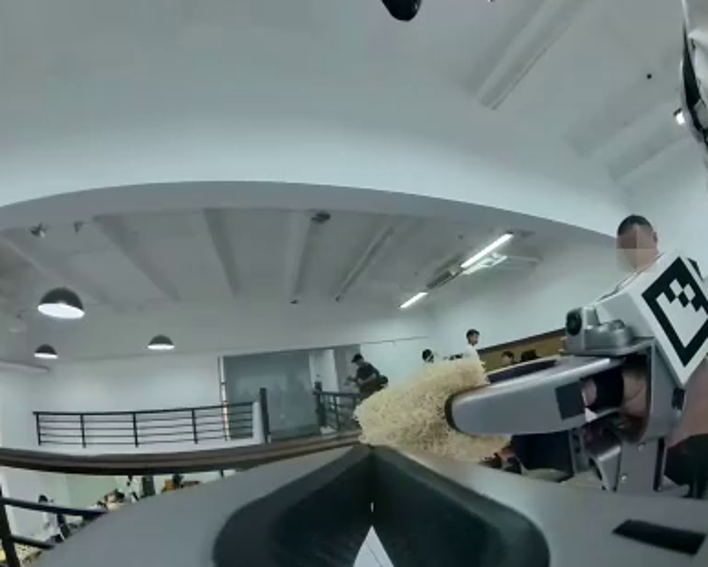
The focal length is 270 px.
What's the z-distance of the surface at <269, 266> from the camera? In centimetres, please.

~555.5 centimetres

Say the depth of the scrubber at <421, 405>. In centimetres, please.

~15.3 centimetres

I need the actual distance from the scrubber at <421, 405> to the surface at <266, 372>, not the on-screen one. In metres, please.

~6.770 metres

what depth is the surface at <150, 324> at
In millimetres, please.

~5507 millimetres

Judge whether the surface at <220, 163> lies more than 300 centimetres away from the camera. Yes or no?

no

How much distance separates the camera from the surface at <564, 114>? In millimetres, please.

~2495 millimetres

